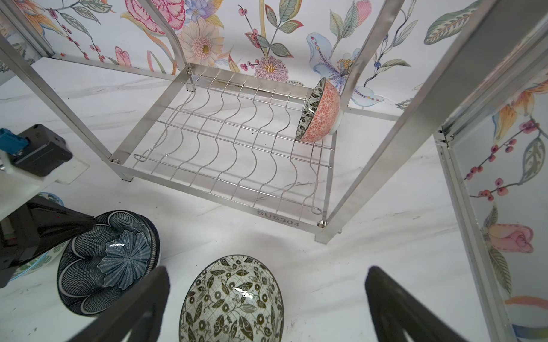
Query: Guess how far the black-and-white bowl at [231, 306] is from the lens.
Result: 27.3 cm
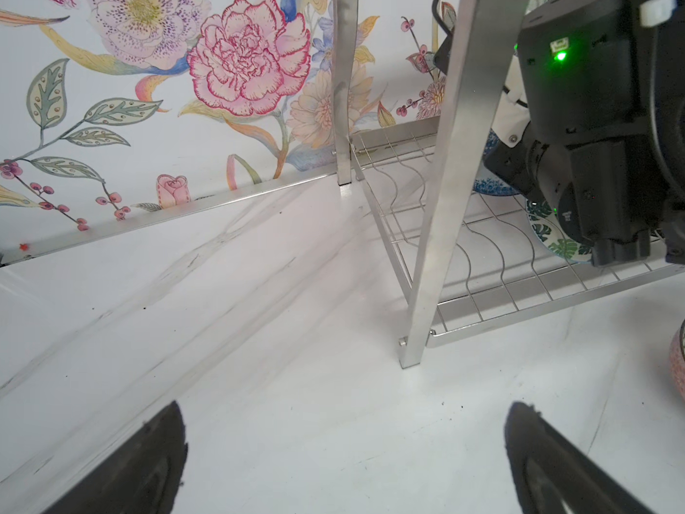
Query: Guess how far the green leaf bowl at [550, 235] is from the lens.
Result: 37.9 cm
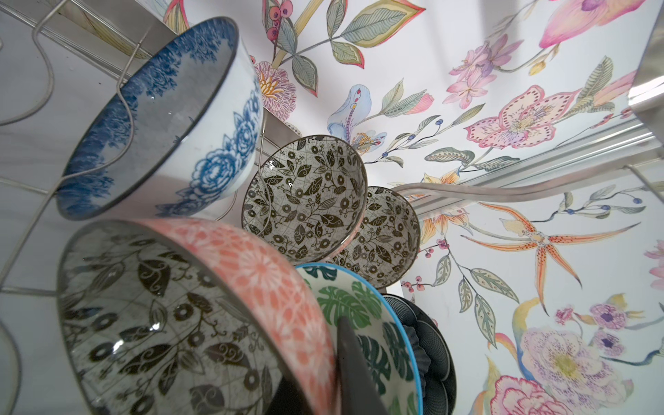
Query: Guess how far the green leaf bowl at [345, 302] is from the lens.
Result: 17.8 cm
